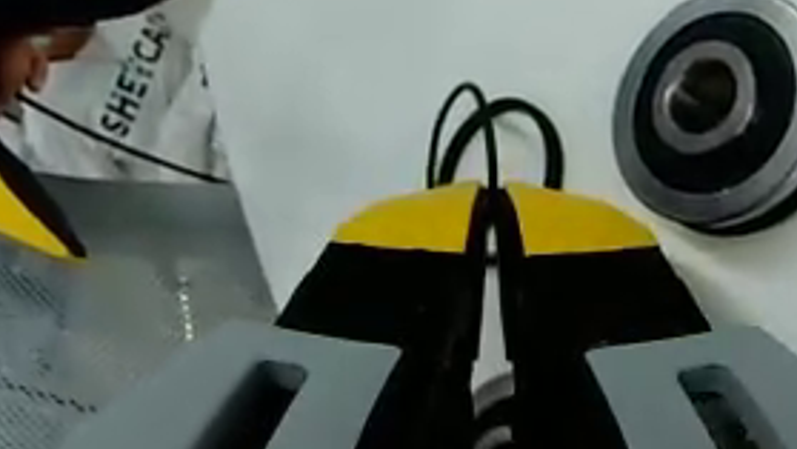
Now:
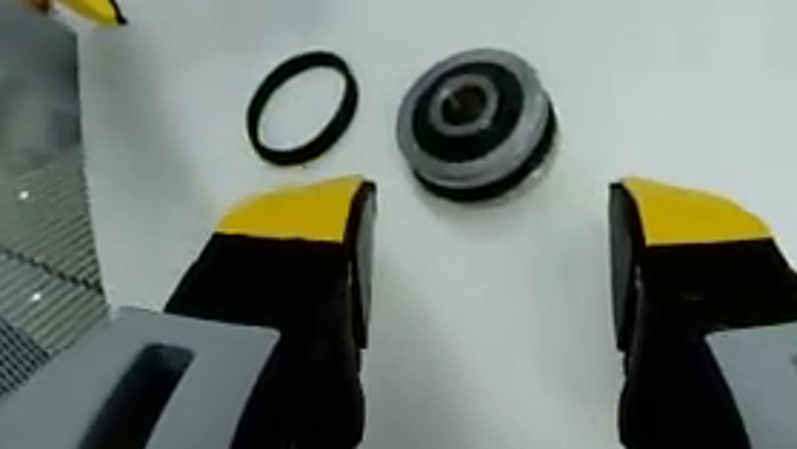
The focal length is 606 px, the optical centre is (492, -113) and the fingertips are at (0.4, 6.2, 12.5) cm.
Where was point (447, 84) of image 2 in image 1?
[665, 80]
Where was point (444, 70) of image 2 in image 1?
[644, 66]
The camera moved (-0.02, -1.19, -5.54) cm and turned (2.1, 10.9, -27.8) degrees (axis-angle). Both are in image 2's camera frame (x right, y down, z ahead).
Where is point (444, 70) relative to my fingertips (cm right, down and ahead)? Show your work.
Match in image 1: (644, 66)
Lens distortion: too large to triangulate
Depth ≈ 16.7 cm
Right of the camera ≈ -1.4 cm
Down from the camera ≈ 5.2 cm
Offset = (right, down, depth) − fingertips = (-1.4, 5.2, 16.7) − (0.4, 6.2, 12.5) = (-1.8, -1.0, 4.2) cm
Would the fingertips close on that exact spot? no
